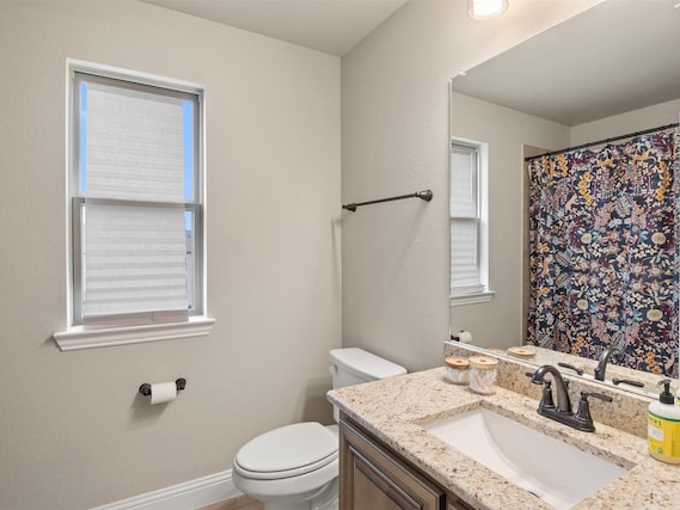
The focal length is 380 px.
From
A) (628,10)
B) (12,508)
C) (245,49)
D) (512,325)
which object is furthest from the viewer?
(245,49)

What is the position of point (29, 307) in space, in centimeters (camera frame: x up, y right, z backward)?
(-23, -135, -166)

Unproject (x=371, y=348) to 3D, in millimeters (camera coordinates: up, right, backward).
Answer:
(-518, 174, -2099)

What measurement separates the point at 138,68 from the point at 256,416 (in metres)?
1.90

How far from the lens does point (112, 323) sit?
1.82 m

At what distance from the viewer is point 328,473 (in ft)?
5.11

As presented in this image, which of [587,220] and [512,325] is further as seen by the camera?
[512,325]

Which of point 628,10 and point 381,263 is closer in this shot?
point 628,10

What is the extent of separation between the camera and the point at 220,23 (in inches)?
79.4

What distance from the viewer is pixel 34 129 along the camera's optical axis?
5.46 ft

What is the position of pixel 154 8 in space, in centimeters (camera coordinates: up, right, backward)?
(121, -91, -187)

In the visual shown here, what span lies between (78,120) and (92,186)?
1.06 feet

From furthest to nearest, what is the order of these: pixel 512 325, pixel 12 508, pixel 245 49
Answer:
pixel 245 49
pixel 12 508
pixel 512 325

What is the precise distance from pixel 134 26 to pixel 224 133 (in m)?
0.61

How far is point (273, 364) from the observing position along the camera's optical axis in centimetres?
219

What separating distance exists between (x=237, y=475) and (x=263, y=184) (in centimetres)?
143

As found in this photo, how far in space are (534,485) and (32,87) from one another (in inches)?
94.1

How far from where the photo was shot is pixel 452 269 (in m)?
1.60

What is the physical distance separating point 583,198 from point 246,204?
1587 millimetres

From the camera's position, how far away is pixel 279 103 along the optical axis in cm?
219

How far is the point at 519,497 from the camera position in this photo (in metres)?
0.75

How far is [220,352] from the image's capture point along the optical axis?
2.04 m

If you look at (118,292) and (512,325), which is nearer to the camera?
(512,325)
